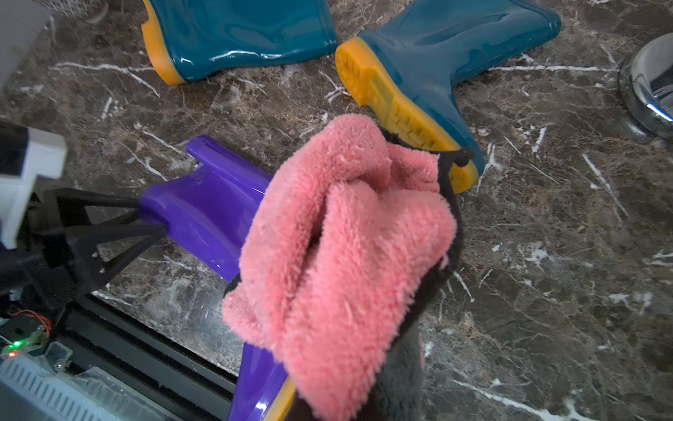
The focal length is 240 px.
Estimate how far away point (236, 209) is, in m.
0.300
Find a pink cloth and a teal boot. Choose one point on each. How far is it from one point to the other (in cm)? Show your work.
Pink cloth: at (353, 228), depth ≈ 7.1 cm
Teal boot: at (204, 37), depth ≈ 35.0 cm
Difference in the image plane ≈ 31.7 cm
Depth difference = 35.0 - 7.1 = 27.9 cm
Total distance = √(difference in the image plane² + depth difference²) = √(31.7² + 27.9²) = 42.2 cm
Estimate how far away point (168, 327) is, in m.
0.309
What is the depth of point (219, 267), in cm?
28.4
